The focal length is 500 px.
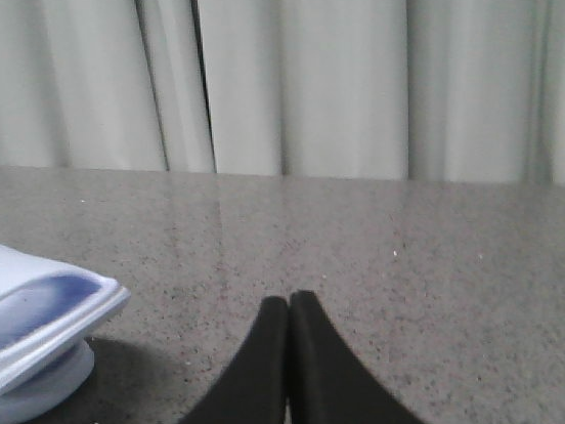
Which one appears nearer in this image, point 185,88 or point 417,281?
point 417,281

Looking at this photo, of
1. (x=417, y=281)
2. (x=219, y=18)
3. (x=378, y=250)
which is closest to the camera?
(x=417, y=281)

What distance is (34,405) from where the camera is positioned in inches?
11.10

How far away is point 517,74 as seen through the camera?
0.56 meters

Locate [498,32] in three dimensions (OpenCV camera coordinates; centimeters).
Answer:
(24.0, -19.9, 55.0)

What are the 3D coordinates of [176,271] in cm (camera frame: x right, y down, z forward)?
(-9.4, 5.3, 44.8)

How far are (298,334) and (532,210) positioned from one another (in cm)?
50.6

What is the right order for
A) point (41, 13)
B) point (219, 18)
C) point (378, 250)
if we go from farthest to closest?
1. point (41, 13)
2. point (219, 18)
3. point (378, 250)

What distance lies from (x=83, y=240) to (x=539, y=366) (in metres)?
0.42

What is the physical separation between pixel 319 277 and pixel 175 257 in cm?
14.0

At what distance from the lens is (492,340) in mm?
336

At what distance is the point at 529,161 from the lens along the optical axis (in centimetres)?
61.0

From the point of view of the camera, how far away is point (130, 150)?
72.5 centimetres

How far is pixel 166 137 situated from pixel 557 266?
0.52 m

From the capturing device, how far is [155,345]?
0.35 meters

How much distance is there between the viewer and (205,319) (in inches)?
14.93

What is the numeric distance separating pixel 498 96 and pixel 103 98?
1.711 ft

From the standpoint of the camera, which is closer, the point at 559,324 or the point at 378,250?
the point at 559,324

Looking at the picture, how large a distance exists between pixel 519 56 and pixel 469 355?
384mm

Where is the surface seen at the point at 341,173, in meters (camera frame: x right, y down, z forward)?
(0.079, -0.051, 0.665)

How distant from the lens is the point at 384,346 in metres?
0.34

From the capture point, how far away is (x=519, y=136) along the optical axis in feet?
1.94
